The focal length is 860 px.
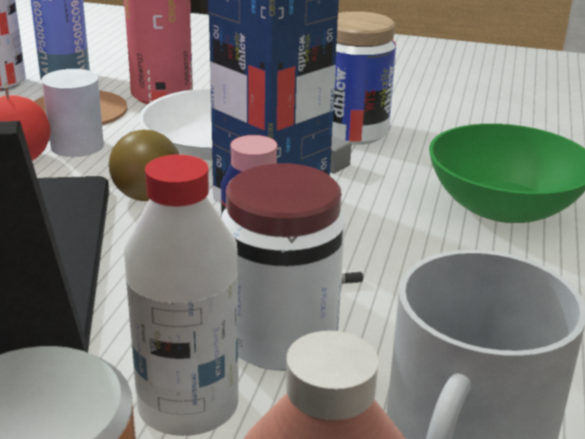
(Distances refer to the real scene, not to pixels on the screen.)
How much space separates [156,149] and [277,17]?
148 millimetres

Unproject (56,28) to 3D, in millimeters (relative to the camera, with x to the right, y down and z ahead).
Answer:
(-238, -193, 870)

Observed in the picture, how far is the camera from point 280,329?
485 millimetres

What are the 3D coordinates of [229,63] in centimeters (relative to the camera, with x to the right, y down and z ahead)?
(-4.5, -11.3, 62.0)

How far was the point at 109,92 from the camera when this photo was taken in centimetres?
89.5

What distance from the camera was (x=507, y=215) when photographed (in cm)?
64.1

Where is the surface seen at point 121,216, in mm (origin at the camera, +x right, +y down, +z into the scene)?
(-132, -2, 665)

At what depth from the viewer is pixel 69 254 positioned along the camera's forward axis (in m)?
0.592

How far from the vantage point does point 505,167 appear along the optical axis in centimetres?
72.7

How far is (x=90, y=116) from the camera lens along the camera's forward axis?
0.746m

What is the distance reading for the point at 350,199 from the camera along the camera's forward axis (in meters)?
0.698

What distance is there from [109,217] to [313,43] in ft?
0.676

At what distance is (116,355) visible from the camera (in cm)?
51.6

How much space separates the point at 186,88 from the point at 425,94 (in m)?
0.252

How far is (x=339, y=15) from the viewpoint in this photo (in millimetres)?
777
